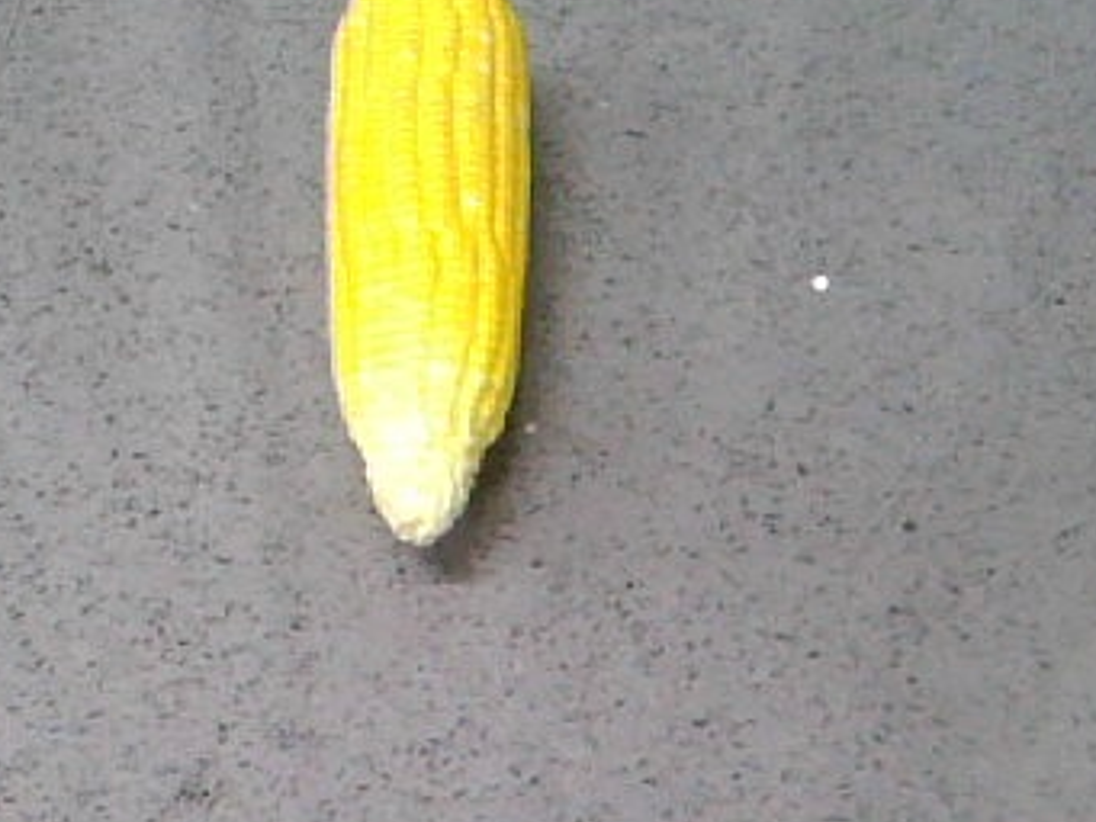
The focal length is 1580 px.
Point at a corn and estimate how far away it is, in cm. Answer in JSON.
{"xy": [425, 216], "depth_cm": 35.6}
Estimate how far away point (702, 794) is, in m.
0.314
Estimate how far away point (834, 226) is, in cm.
41.4
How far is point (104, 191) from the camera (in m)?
0.435
